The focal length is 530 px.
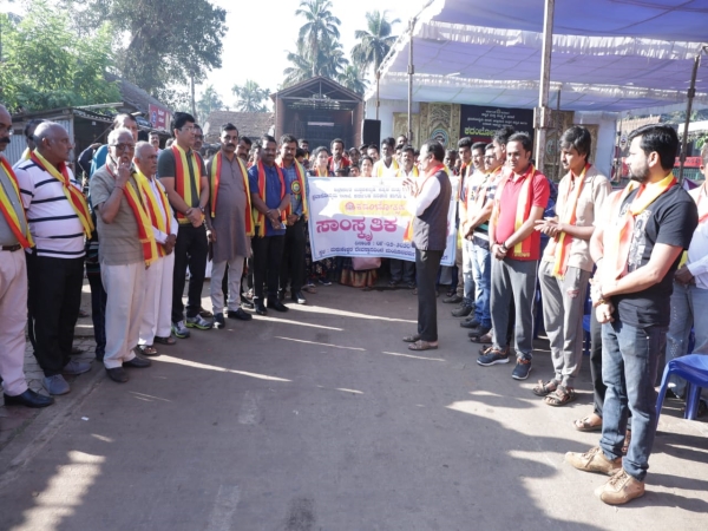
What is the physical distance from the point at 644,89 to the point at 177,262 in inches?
517

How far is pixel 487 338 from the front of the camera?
5184mm

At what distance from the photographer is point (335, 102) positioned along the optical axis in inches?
815

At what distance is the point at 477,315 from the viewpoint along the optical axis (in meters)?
5.60

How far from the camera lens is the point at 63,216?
3.75 metres

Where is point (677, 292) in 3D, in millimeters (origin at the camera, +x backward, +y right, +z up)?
(-3900, 2369, -194)

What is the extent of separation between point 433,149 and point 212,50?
98.9ft

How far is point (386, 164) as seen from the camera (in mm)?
8219

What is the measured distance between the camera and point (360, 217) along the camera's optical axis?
23.7 ft

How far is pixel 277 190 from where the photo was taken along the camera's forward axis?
6.05m

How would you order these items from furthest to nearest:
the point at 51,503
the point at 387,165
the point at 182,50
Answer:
1. the point at 182,50
2. the point at 387,165
3. the point at 51,503

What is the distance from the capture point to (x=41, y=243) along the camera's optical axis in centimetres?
373

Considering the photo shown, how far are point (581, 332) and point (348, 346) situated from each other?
6.81ft

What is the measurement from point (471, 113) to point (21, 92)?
13.5 meters

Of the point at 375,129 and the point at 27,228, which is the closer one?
the point at 27,228

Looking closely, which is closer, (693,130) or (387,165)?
(387,165)

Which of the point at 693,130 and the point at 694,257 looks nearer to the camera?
the point at 694,257

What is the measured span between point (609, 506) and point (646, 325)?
0.94 meters

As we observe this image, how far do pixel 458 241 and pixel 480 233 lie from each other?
4.63 ft

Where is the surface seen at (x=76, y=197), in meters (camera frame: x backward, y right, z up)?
(-3.86, -2.01, 0.49)

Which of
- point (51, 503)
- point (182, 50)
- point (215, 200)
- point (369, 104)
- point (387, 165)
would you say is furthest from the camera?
point (182, 50)

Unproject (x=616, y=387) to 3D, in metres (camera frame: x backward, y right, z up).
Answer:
(-2.92, 1.44, -0.67)

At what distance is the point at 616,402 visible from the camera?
294 cm
